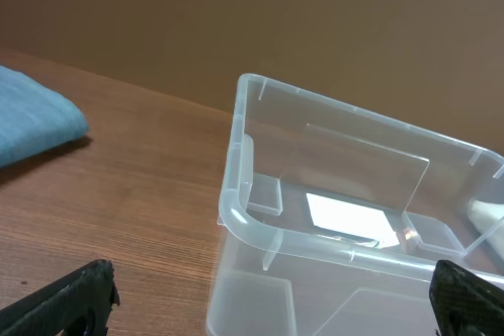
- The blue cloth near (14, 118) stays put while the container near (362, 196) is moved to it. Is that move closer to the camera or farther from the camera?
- Closer.
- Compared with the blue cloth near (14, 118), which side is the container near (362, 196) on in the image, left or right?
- Right.
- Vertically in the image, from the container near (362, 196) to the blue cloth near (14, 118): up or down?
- Up.
